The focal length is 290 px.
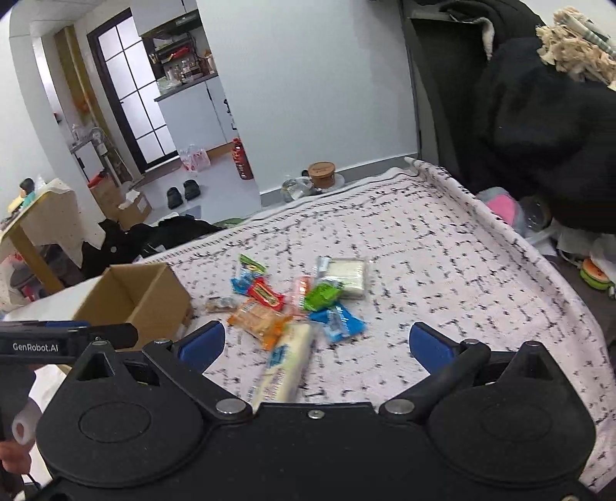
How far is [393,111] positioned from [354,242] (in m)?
1.222

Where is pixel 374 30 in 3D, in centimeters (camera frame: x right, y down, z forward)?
(28.4, -108.1, 105.5)

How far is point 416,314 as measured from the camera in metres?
0.318

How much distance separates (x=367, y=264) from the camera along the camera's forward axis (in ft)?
1.270

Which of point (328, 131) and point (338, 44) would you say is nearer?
point (338, 44)

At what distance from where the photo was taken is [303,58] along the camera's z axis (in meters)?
1.127

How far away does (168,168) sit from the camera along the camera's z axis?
8.817 ft

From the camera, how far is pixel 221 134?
7.825 feet

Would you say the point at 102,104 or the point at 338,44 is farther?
the point at 102,104

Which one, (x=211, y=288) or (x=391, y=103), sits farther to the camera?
(x=391, y=103)

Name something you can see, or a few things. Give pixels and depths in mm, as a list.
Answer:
- long pale bar [287, 362]: 289 mm

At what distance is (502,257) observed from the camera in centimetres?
32.6

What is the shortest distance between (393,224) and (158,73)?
3074 millimetres

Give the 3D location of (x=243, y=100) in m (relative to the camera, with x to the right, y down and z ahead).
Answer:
(-0.351, -0.751, 1.227)

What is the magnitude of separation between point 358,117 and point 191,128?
1.707m

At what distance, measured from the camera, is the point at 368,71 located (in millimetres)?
1197

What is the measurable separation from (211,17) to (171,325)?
4.381 feet

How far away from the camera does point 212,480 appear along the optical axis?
0.035 meters
